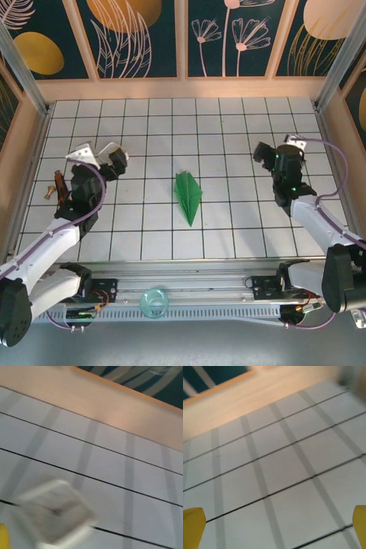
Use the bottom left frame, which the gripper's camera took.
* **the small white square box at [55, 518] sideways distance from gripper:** left by 3.0 inches
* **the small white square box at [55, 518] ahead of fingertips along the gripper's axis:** 5.9 inches
